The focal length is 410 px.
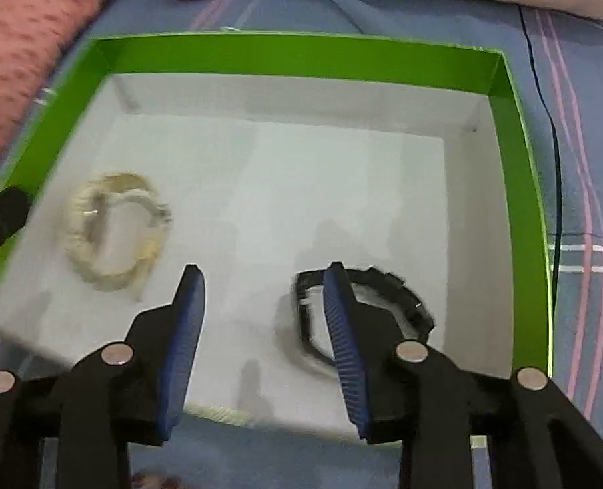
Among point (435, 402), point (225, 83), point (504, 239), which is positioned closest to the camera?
point (435, 402)

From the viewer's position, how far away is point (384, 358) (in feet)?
0.278

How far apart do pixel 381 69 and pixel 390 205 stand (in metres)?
0.083

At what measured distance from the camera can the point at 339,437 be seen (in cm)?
18.4

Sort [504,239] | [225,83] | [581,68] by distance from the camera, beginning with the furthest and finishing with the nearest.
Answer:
[581,68] → [225,83] → [504,239]

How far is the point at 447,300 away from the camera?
0.215m

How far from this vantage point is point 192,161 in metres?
0.268

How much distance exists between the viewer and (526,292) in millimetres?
161

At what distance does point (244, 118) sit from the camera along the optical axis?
0.280 m

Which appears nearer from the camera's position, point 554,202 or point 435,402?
point 435,402

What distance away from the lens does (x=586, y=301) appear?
0.660 feet

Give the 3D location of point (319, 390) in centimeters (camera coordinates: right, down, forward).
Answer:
(1.0, 7.5, 20.1)

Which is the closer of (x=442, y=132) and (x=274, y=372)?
(x=274, y=372)

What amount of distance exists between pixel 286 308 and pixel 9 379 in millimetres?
165

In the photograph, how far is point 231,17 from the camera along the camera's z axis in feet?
1.134

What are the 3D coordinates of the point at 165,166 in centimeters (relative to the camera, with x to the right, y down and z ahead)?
(-9.3, -5.2, 26.7)

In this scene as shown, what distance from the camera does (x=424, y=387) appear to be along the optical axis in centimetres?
7.3

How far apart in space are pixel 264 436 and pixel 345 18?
0.335 m

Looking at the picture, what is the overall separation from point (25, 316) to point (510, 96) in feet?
1.038

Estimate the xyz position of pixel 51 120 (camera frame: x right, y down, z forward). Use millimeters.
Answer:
(-155, -73, 212)

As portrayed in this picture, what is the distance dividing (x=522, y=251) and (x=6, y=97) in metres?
0.381

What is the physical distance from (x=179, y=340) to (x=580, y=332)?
22.2cm

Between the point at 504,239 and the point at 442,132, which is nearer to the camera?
the point at 504,239
